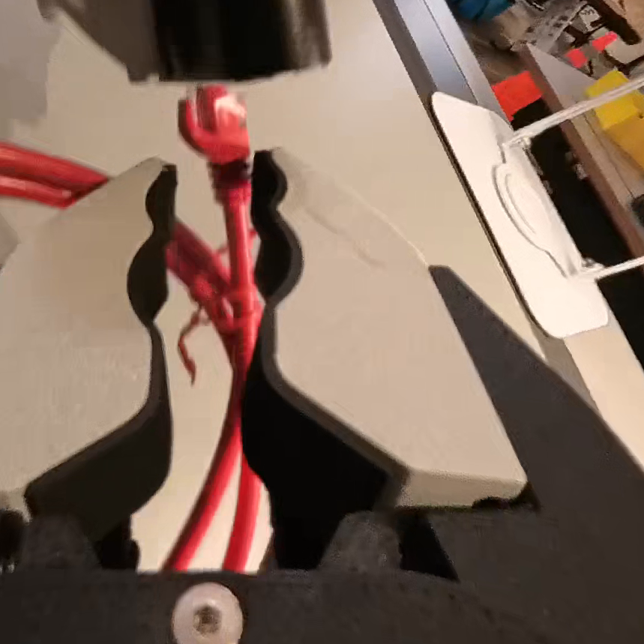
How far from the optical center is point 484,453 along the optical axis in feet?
0.247

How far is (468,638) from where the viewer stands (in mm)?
58

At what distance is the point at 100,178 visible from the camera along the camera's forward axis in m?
0.136

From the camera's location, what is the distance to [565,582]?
0.218ft

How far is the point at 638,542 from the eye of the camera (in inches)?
2.79

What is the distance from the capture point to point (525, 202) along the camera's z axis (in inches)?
22.37

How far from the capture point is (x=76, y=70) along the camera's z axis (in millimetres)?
240

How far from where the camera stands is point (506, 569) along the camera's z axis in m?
0.067
